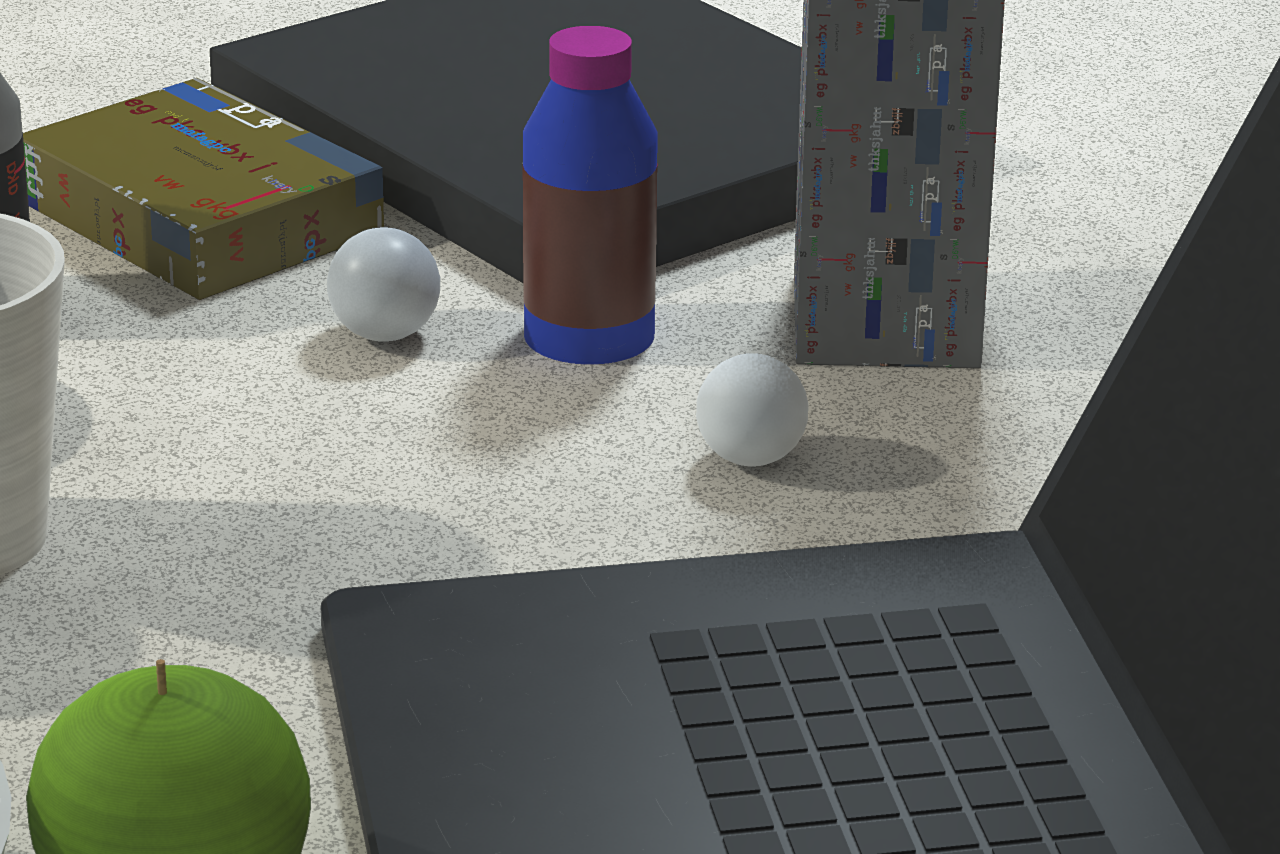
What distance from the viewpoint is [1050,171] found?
1.475 m

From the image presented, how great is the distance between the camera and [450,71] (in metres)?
1.496

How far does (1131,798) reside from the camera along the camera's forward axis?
104.6 cm

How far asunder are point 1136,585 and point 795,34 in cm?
56.0

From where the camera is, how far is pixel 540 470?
124.3cm

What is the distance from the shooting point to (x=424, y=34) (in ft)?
5.027

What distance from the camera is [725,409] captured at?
48.24 inches

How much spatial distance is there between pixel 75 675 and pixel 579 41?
0.314 metres

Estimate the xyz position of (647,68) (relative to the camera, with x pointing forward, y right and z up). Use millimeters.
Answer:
(1501, 3, 153)

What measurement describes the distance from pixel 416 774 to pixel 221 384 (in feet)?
0.940

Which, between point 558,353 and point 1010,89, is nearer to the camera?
point 558,353

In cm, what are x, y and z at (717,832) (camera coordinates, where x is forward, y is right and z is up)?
(102.8, 2.3, -11.9)

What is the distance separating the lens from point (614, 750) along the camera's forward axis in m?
1.066

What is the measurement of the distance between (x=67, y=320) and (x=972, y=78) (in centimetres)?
35.8

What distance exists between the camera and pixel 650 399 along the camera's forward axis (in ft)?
4.237

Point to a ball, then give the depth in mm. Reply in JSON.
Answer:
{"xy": [752, 409], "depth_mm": 1223}

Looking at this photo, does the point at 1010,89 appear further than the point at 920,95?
Yes

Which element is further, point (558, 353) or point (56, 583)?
point (558, 353)

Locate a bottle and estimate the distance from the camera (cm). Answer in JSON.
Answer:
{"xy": [589, 205], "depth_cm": 128.4}
